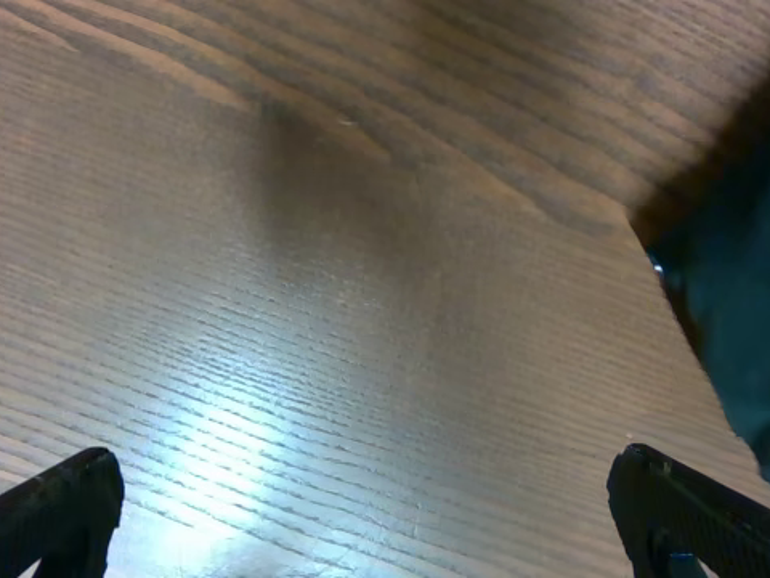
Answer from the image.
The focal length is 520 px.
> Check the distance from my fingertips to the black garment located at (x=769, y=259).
About 23.3 centimetres from the black garment.
